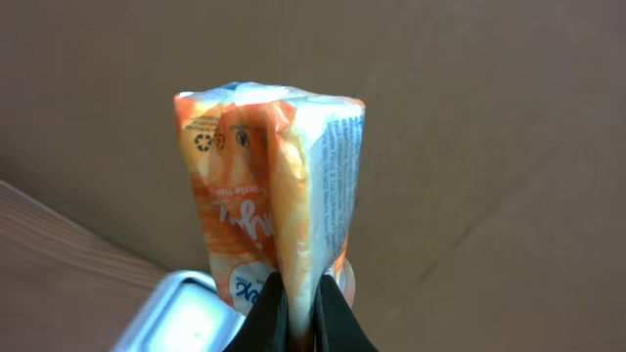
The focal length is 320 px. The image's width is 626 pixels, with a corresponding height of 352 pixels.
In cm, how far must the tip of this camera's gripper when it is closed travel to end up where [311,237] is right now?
2.8

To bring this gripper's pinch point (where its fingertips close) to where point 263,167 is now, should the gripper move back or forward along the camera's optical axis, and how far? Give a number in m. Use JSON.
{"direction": "back", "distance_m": 0.017}

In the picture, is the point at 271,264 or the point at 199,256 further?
the point at 199,256

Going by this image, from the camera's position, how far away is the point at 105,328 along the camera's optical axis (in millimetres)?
340

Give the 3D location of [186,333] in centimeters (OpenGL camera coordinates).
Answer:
(-11.6, -14.9, -29.4)

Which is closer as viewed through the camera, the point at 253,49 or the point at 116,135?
the point at 253,49

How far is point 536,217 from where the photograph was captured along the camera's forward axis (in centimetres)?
25.5

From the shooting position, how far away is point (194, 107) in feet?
0.260

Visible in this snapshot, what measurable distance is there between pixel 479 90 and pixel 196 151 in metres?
0.205

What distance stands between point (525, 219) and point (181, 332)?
318mm

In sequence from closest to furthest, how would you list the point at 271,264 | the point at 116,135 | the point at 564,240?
the point at 271,264
the point at 564,240
the point at 116,135

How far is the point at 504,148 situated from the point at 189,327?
0.311m

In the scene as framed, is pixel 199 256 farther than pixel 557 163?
Yes

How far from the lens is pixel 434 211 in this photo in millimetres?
276

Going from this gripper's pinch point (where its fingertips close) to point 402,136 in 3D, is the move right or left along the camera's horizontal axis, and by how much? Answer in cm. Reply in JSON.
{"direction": "right", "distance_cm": 7.2}

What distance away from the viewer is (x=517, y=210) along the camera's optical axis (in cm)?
25.5

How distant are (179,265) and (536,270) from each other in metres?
0.404

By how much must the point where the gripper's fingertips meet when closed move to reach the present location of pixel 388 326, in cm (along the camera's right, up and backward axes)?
(9.3, -14.5, -28.0)

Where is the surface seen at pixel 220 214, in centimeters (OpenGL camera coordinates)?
(-2.5, -1.1, -8.9)

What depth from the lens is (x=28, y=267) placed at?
36.0cm

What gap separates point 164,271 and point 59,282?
0.111 meters

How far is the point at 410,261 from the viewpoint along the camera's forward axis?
31.3 cm

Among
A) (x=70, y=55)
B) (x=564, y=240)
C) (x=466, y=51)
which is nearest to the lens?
(x=466, y=51)

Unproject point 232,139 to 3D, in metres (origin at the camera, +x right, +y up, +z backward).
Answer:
(-0.019, 0.009, -0.078)

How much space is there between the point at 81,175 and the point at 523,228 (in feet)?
1.562

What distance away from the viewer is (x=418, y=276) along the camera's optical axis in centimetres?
32.0

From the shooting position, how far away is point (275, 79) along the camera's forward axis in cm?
25.2
